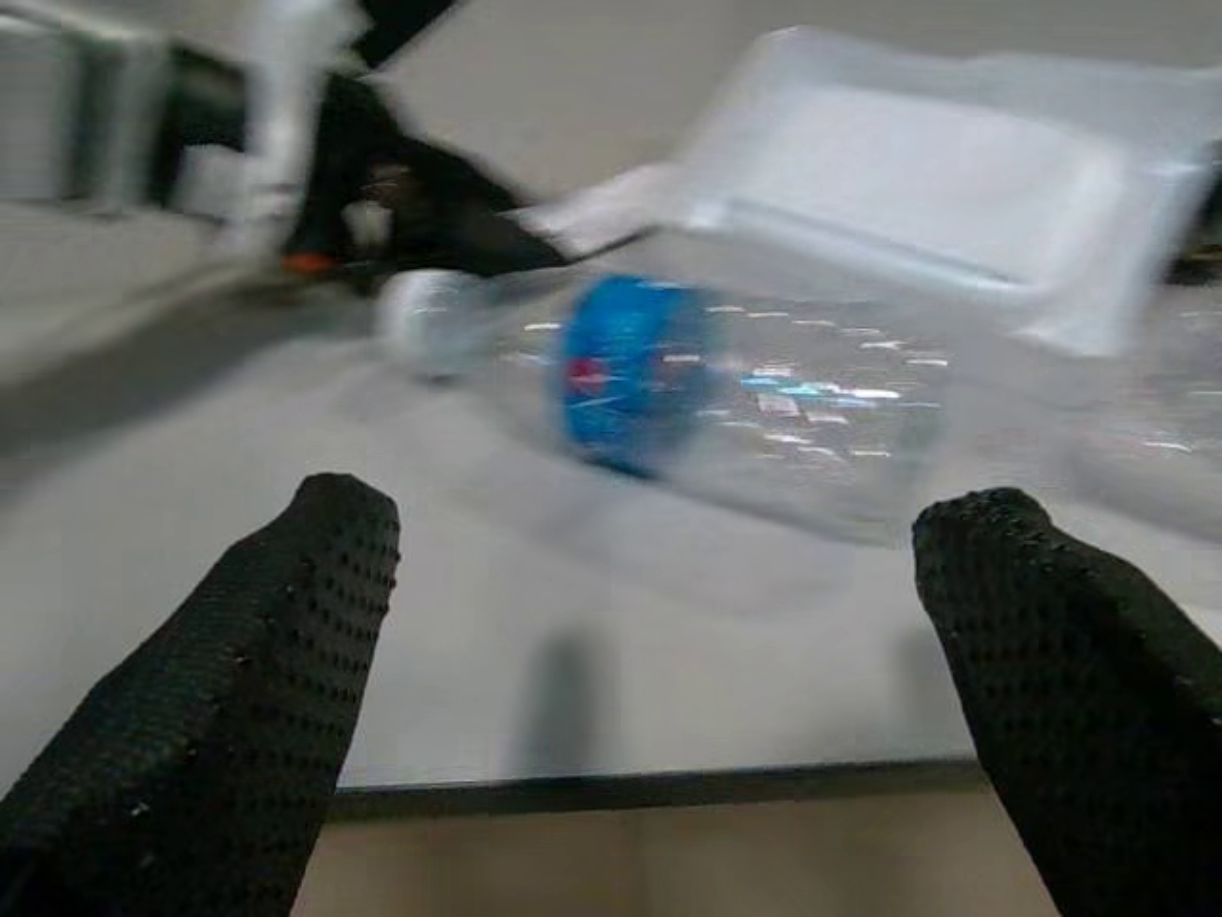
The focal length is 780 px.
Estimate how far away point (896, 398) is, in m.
0.198
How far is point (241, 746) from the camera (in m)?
0.062
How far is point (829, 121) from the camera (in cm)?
24.2
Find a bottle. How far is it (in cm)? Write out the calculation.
Position in the image: (791, 411)
Edge pixels: (631, 475), (684, 285)
Size in the image = √((684 − 631)² + (475 − 285)²) = 197 px
Actual size ≈ 5.1 cm
Distance = focal length × actual size ÷ size in the image = 780 × 5.1 ÷ 197 = 20.2 cm
